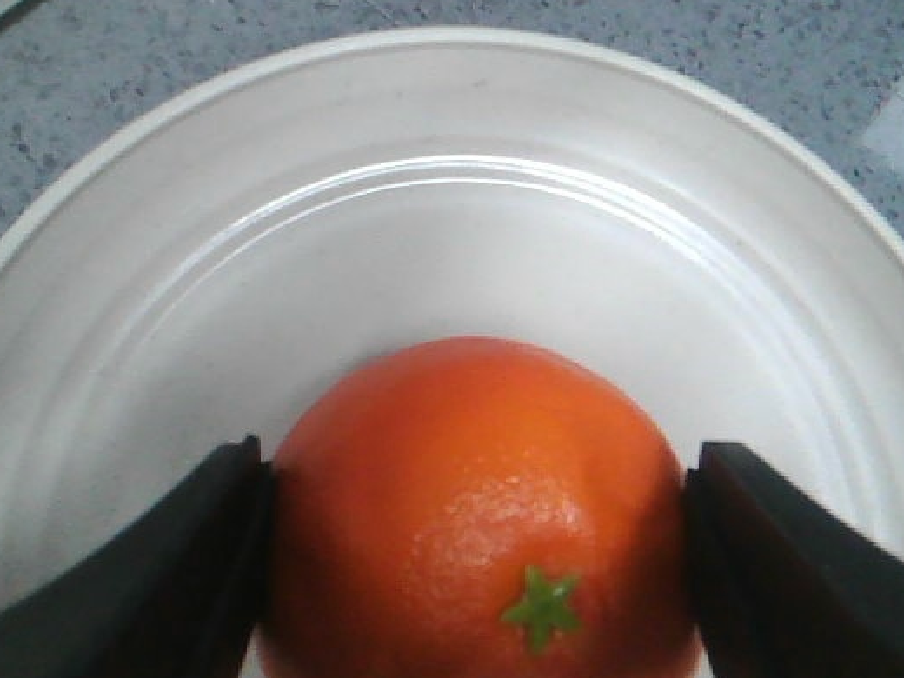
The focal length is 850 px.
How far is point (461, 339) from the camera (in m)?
0.128
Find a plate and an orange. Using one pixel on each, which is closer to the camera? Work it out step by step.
Plate: at (352, 199), depth ~ 17.8 cm
Orange: at (480, 595), depth ~ 9.9 cm
Comparison: 9.9 < 17.8
Closer: orange
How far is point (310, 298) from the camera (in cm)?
17.7
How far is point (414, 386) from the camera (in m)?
0.115
